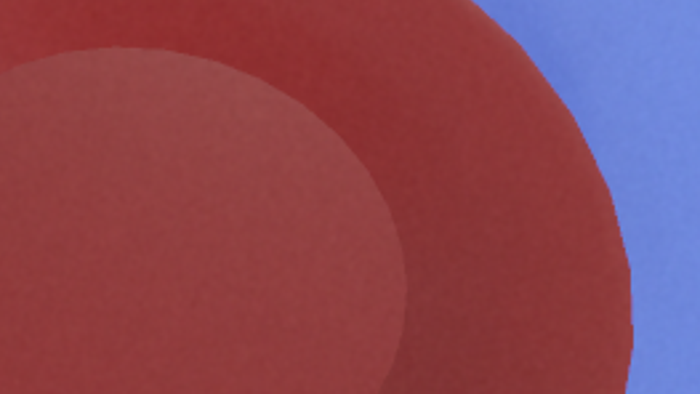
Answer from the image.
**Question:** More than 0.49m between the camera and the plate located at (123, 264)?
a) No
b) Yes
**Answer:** a

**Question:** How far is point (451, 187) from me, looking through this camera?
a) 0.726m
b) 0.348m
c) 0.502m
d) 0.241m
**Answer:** d

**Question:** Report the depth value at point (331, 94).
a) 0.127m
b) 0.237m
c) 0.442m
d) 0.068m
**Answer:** b

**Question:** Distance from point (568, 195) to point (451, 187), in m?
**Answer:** 0.019m

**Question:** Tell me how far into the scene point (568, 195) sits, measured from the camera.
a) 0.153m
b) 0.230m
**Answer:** b

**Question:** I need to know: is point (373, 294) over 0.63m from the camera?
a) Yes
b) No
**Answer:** b

